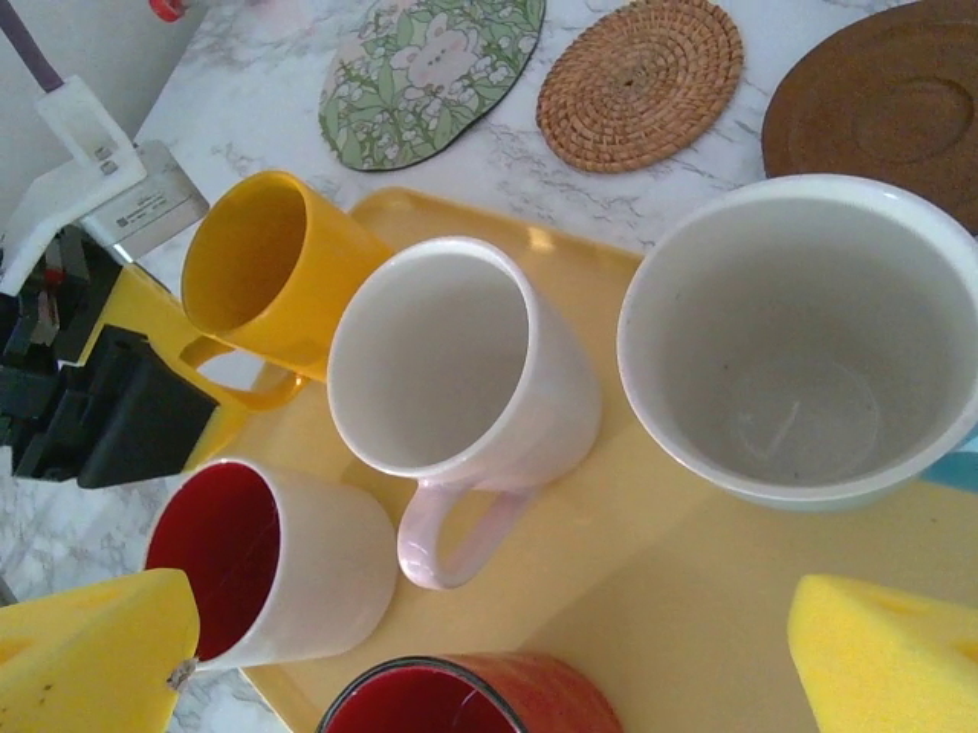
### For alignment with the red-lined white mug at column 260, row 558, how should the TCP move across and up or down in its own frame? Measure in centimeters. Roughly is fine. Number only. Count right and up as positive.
[-12, -14]

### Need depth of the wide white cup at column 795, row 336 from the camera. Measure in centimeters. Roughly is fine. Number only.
22

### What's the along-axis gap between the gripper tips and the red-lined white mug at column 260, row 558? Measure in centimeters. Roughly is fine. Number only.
17

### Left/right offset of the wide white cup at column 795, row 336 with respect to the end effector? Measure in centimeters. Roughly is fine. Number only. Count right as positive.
11

